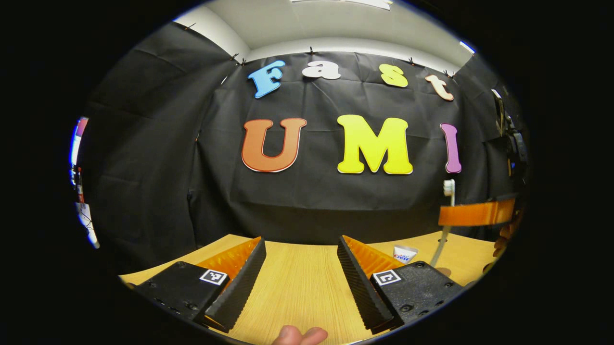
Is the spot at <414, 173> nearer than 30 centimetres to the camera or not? no
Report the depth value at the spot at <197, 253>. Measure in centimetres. 29.6 centimetres
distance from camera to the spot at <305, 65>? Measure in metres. 0.718 metres
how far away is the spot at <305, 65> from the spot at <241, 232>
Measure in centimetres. 108.7 centimetres
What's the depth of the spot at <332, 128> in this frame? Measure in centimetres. 64.6 centimetres
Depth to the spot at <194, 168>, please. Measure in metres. 0.569 metres
